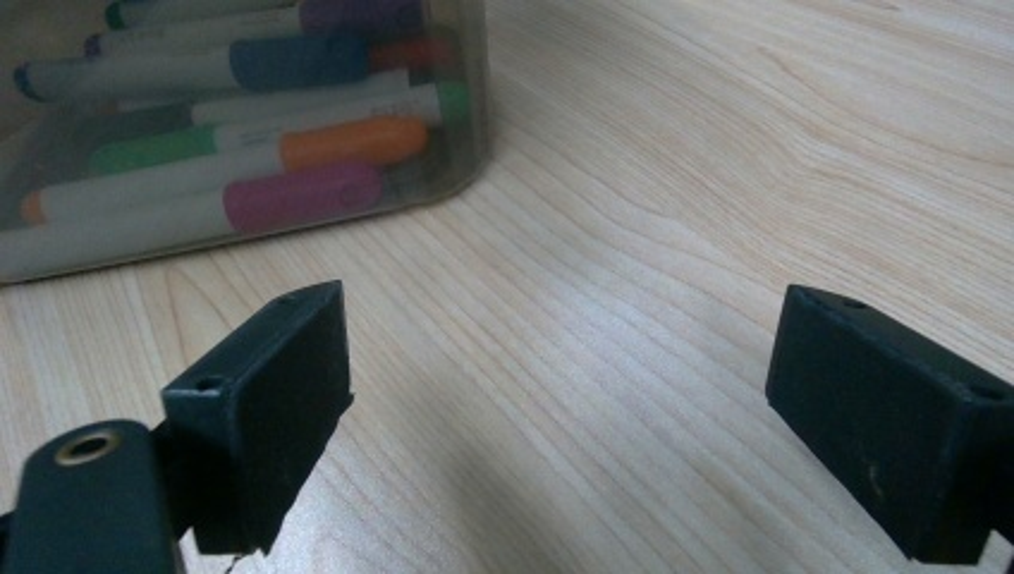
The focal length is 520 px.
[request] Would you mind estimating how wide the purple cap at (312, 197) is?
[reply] Roughly 0.016m
